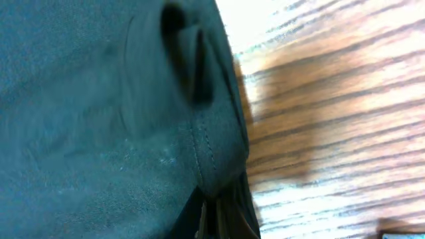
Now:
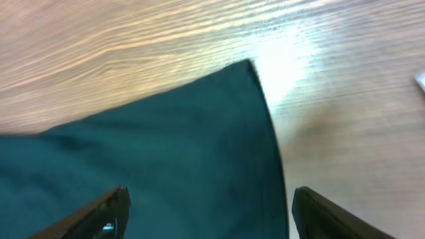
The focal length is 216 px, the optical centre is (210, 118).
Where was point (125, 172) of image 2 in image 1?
out of view
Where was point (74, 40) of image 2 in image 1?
out of view
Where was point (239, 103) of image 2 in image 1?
out of view
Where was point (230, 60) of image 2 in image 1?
out of view
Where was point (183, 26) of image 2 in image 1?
out of view
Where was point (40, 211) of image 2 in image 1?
out of view
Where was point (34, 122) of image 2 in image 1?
out of view
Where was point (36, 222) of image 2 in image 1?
out of view
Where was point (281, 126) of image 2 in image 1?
out of view
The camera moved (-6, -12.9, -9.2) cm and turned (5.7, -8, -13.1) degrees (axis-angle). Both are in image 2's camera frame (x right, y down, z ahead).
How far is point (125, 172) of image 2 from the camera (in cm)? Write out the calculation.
Same point in image 1: out of view, so can't triangulate
Depth by eye ≈ 23.9 cm
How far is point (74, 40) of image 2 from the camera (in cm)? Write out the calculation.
Same point in image 1: out of view, so can't triangulate
Depth by eye ≈ 25.0 cm
